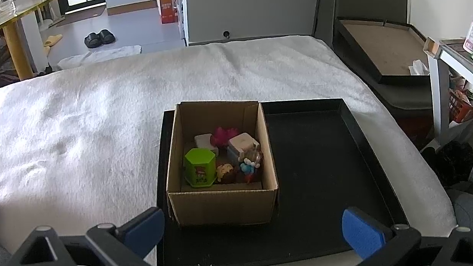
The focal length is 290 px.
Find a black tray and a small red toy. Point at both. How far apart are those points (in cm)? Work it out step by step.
Black tray: pixel (345, 176), depth ≈ 49.1 cm
Small red toy: pixel (222, 136), depth ≈ 48.2 cm
Difference across the image ≈ 22.9 cm
Depth difference = 49.1 - 48.2 = 0.9 cm
Straight-line distance = √(difference across the image² + depth difference²) = √(22.9² + 0.9²) = 22.9 cm
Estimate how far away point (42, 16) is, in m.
2.211
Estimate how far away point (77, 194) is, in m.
0.426
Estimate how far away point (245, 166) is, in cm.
44.5
